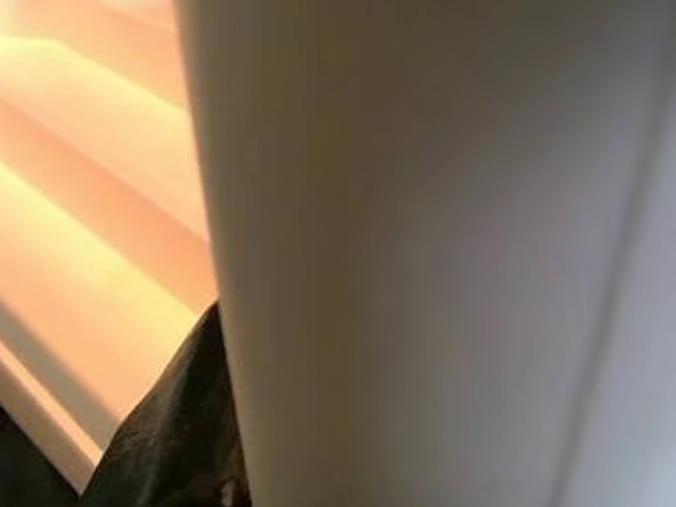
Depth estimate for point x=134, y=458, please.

6.4 centimeters

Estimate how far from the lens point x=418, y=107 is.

4.7 centimeters

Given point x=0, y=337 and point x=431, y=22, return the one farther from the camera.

Point x=0, y=337

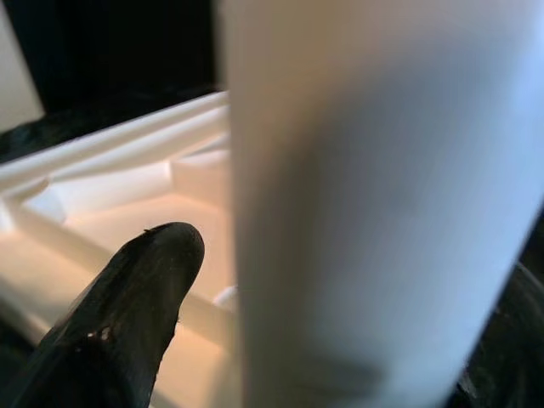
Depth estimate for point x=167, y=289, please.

7.7 centimeters

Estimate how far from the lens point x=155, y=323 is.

7.3 centimeters

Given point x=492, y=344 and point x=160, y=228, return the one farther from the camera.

Point x=160, y=228

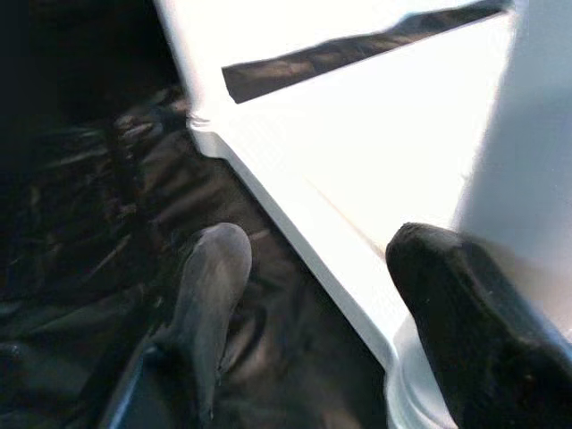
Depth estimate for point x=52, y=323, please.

23.2 centimeters

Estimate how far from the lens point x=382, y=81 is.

36.7 centimeters

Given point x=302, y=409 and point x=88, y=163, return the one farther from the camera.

Point x=88, y=163

